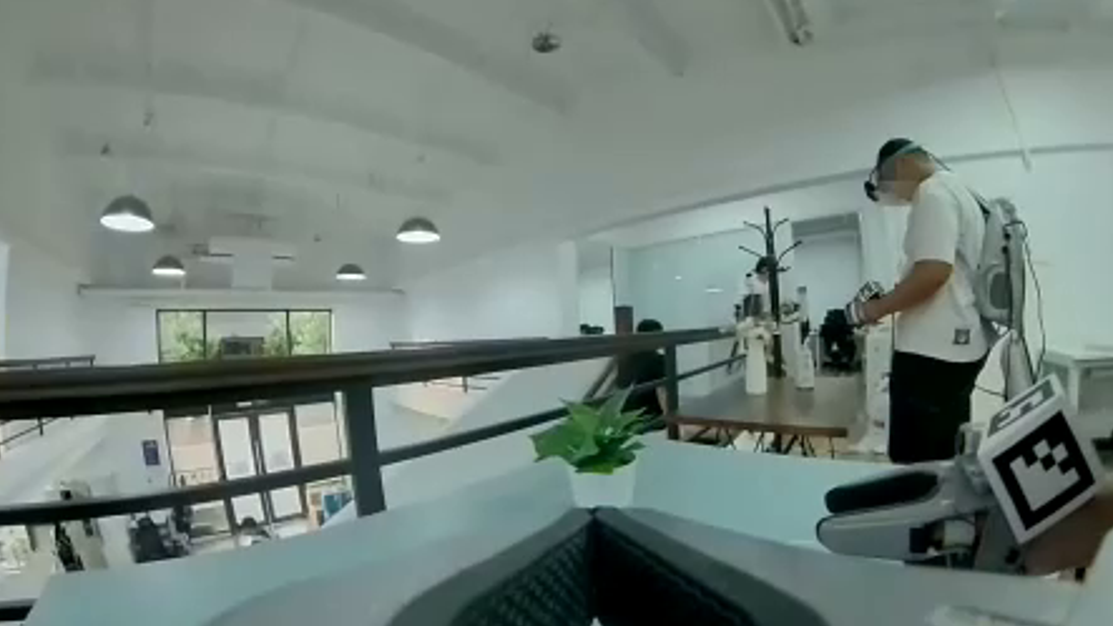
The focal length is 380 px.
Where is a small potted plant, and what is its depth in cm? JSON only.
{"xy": [599, 443], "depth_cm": 52.8}
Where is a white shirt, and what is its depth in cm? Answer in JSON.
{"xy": [938, 340], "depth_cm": 104.4}
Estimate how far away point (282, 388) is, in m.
0.598
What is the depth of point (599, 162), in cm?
409.1
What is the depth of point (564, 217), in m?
4.464
